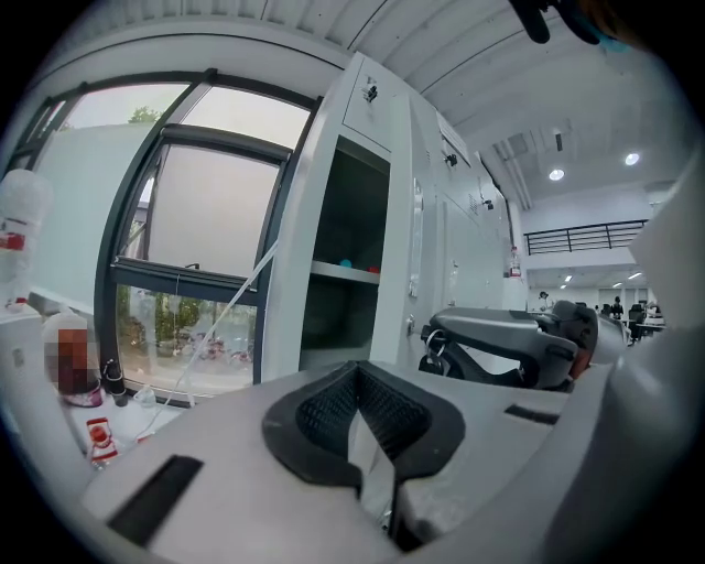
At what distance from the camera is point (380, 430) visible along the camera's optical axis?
0.255 ft

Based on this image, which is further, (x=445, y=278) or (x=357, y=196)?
(x=357, y=196)

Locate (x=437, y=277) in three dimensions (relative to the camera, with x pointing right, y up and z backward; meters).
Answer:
(0.179, 0.011, -0.334)

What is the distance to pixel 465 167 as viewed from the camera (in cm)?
48.3

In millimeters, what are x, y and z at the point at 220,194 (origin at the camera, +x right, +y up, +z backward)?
(-752, 496, -726)

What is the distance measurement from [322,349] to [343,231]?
453 millimetres

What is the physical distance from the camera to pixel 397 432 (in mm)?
66

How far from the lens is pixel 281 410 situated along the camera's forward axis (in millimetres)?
53

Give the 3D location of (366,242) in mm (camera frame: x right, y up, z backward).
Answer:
(44, 144, -598)

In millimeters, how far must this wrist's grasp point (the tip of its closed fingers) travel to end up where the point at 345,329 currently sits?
540

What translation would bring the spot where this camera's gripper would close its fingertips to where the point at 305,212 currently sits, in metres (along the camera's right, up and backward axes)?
(-0.069, 0.142, -0.087)

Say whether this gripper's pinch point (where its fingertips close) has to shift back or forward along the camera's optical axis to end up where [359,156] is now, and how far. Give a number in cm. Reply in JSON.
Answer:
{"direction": "forward", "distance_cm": 15.7}

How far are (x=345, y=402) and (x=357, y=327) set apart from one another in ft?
1.600

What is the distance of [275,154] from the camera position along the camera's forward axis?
0.792m

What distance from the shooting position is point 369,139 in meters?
0.253

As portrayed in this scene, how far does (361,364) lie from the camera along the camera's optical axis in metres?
0.100

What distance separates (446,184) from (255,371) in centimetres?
110.7

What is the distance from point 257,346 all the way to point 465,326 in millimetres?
891

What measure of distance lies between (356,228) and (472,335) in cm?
61.3

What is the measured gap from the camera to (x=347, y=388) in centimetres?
9.0

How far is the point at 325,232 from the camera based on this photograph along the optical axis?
625mm

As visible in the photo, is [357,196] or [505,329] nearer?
[505,329]

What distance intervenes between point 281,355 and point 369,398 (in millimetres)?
134

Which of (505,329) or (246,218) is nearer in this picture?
(505,329)

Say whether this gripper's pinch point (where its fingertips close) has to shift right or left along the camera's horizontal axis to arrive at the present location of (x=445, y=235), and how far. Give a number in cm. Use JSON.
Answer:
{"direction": "right", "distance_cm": 20.9}

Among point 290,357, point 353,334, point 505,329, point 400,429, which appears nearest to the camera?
point 400,429

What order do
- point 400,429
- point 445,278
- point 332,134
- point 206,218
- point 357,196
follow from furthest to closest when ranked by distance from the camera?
point 206,218 → point 357,196 → point 445,278 → point 332,134 → point 400,429
